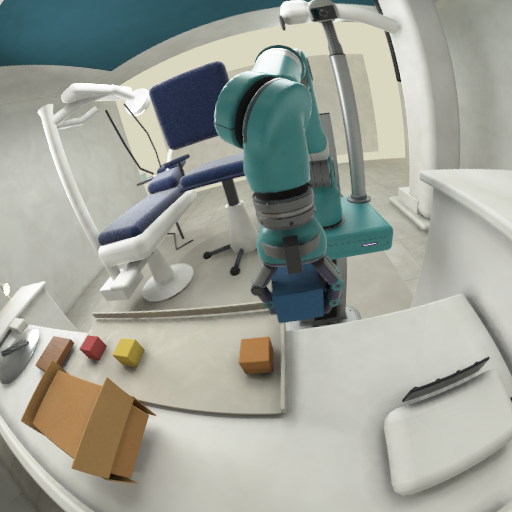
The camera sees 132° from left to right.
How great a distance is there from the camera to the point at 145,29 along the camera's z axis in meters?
1.530

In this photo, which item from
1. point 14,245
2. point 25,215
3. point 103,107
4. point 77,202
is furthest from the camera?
point 103,107

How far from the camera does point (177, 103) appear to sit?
1.366 m

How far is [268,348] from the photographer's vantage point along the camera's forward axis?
40.3 cm

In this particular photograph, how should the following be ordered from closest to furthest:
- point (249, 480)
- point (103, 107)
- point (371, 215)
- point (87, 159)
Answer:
1. point (249, 480)
2. point (371, 215)
3. point (87, 159)
4. point (103, 107)

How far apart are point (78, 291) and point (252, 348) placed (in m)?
3.504

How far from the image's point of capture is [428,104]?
51.14 inches

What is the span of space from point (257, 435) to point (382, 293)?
1513 millimetres

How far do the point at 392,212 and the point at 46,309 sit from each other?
12.099ft

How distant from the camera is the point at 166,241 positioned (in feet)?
10.945

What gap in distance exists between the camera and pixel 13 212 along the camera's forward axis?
1.567 metres

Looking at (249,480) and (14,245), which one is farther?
(14,245)

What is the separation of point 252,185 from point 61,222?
145.30 inches

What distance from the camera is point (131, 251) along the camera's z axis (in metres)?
1.569

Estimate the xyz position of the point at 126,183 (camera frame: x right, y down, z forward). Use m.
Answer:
(-2.774, -1.553, 4.037)

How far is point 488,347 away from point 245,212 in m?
2.223

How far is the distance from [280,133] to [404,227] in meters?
2.578

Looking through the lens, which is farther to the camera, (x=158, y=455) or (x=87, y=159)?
(x=87, y=159)

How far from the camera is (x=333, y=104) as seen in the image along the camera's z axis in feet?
17.094

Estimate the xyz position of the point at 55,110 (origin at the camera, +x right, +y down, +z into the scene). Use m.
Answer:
(-3.301, -2.395, 2.007)

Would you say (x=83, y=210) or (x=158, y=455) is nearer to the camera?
(x=158, y=455)

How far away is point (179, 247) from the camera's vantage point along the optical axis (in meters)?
2.974

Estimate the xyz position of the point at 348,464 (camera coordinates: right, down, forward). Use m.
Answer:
(0.148, 0.333, 0.221)
